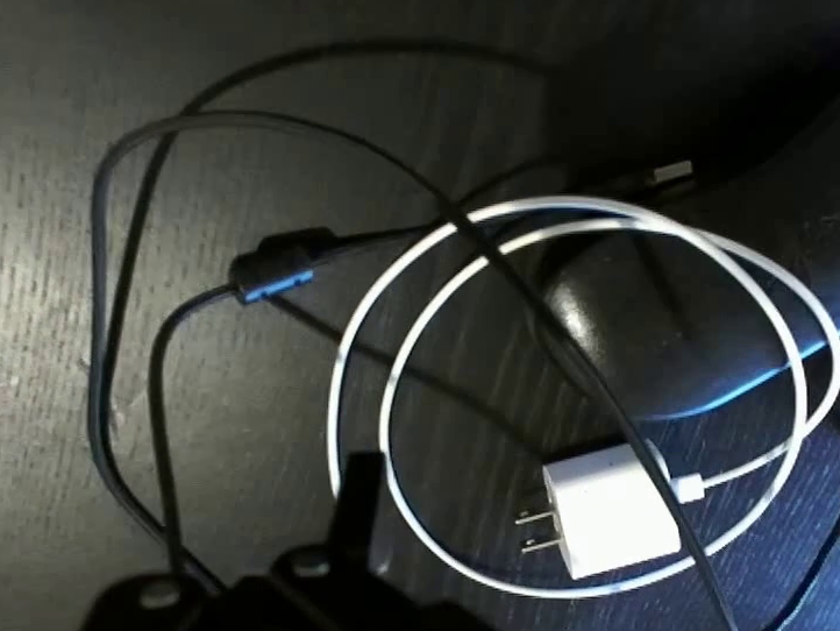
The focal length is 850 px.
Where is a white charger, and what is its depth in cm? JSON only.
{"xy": [611, 516], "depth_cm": 31.4}
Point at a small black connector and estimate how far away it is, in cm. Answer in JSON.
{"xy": [275, 269], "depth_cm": 27.3}
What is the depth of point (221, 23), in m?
0.265
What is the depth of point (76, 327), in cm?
29.3
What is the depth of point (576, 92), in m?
0.286
